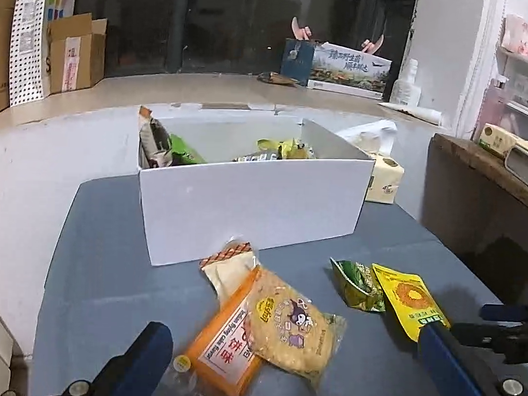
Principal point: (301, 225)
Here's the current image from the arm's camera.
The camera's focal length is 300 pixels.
The camera defines the axes x forward, y right, z up. What's the position of the round cracker pack relative to it in millimetres?
242, -5, -77
With axes x forward, y right, z up, give the vector in millimetres that goes from the camera to the orange wrapped bar.
224, -58, -91
